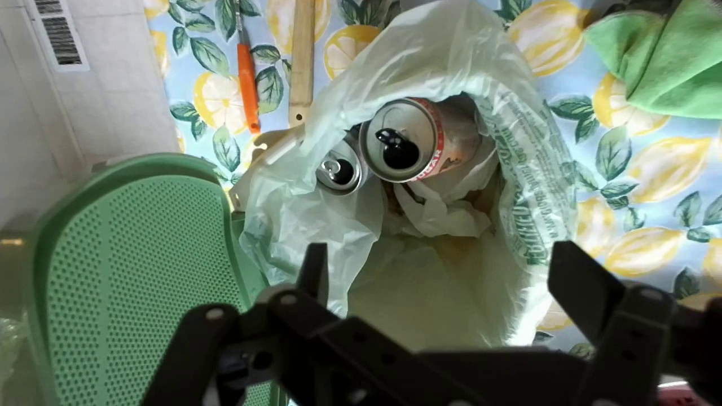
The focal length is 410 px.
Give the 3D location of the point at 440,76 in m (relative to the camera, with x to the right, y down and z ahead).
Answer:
(0.044, -0.074, 0.238)

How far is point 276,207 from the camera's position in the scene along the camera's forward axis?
10.78 inches

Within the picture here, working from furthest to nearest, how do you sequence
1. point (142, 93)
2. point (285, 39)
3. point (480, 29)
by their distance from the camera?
point (142, 93) > point (285, 39) > point (480, 29)

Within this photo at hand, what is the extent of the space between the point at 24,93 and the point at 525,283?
167.9 cm

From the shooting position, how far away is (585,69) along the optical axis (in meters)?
0.41

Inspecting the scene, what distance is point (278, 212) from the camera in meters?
0.28

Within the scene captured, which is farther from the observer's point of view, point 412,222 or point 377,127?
point 412,222

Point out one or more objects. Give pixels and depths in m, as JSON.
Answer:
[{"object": "silvery can", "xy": [340, 169], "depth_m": 0.316}, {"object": "orange-brown soda can", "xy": [453, 137], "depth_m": 0.287}]

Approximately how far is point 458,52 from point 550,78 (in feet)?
0.77

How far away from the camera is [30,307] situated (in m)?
0.12

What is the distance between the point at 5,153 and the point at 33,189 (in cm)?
14.5

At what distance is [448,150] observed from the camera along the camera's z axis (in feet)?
0.90

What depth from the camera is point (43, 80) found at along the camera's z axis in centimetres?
141.3

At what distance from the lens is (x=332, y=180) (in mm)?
319

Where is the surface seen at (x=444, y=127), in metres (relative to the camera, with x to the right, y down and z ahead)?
(0.054, -0.053, 0.277)

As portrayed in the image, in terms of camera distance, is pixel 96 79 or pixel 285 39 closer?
pixel 285 39

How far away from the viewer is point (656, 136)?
0.42 meters

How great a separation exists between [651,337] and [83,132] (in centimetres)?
181.7
